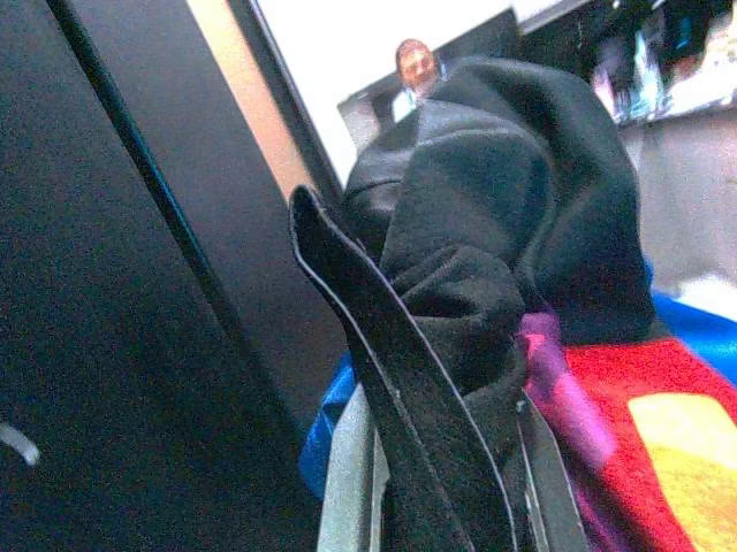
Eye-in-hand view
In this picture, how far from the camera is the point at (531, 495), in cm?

6.8 centimeters

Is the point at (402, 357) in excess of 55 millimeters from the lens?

yes

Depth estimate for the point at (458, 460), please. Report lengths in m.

0.065 meters

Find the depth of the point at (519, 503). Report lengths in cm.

6.9 centimeters

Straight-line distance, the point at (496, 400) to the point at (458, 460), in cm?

1.3 centimeters

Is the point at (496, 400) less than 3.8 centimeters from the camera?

no

